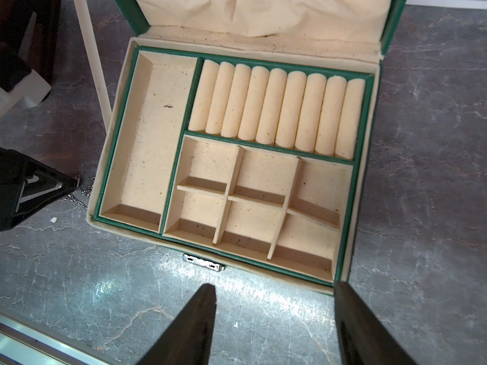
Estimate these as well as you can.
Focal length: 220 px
The arm's lateral step to align the jaws with the box at column 220, row 194 is 0.045 metres left.
Counting only the direction the gripper points, the box at column 220, row 194 is ahead of the jaw tips by 0.096 metres.
